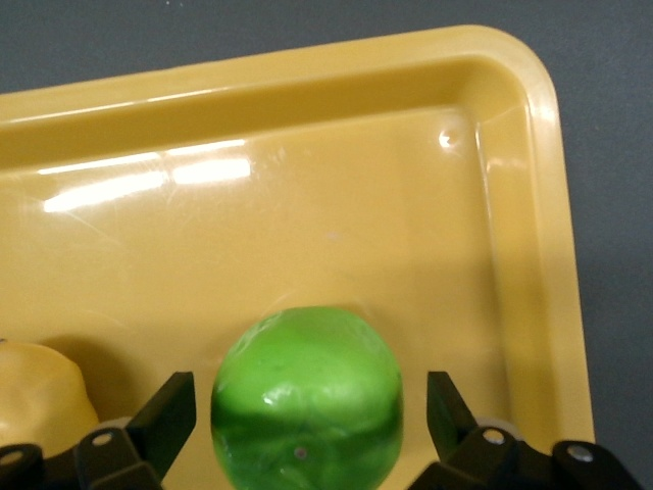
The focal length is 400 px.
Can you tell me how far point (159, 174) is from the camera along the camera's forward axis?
0.188 metres

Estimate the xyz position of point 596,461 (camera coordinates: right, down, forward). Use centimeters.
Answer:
(6.3, 5.1, 9.2)

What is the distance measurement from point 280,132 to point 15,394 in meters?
0.153

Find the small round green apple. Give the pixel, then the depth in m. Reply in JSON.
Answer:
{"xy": [306, 398], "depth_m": 0.126}

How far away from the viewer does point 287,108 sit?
0.174m

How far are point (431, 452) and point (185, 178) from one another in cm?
18.0

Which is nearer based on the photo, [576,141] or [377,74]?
[377,74]

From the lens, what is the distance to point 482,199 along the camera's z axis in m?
0.187

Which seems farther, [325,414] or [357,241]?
[357,241]

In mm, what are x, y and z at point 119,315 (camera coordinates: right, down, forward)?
(-102, 34, 191)

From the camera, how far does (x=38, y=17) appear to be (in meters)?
0.186

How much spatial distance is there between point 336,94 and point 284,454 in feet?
0.460

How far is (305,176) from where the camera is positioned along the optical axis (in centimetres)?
18.8

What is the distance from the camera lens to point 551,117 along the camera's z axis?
0.159 m

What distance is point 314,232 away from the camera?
0.189 meters

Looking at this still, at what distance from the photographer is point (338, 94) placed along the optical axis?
0.555 feet

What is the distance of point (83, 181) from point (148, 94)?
0.203 ft

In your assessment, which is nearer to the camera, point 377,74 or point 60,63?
point 377,74
